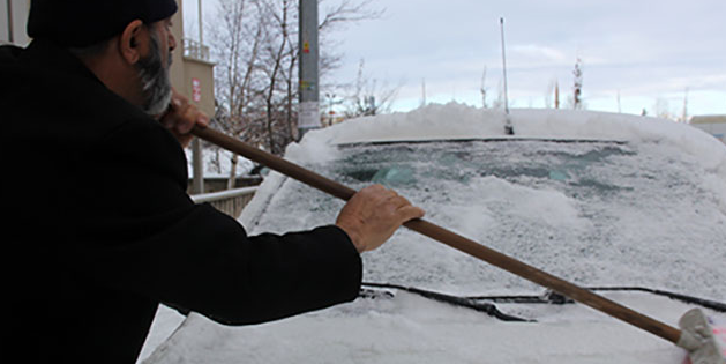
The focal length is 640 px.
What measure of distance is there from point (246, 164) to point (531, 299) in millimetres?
28348

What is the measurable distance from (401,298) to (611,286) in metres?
0.63

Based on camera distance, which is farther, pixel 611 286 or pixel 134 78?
pixel 611 286

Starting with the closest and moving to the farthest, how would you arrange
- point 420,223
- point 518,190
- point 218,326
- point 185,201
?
point 185,201, point 420,223, point 218,326, point 518,190

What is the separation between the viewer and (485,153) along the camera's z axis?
2.41 metres

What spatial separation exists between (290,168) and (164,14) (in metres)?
0.56

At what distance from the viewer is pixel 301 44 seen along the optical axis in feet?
21.6

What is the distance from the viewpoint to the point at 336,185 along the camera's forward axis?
163cm

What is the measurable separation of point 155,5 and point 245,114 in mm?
18406

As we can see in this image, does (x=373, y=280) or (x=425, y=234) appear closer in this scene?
(x=425, y=234)

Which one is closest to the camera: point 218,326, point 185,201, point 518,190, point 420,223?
point 185,201

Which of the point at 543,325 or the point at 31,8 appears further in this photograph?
the point at 543,325

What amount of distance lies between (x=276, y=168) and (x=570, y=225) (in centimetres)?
100

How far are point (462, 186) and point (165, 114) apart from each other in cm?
104

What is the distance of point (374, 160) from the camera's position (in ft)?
8.11

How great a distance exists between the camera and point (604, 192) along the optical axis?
7.23 ft

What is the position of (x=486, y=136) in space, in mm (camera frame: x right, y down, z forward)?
(484, -176, 2473)

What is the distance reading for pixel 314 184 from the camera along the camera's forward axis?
166 centimetres

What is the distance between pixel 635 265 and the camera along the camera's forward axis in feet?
6.33

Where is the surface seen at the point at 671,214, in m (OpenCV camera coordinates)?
(1.03, 0.11, 2.08)

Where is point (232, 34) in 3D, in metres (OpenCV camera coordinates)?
(-3.63, -4.11, 17.95)

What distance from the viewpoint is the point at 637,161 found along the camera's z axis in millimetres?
2319

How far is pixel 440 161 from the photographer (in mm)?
2398
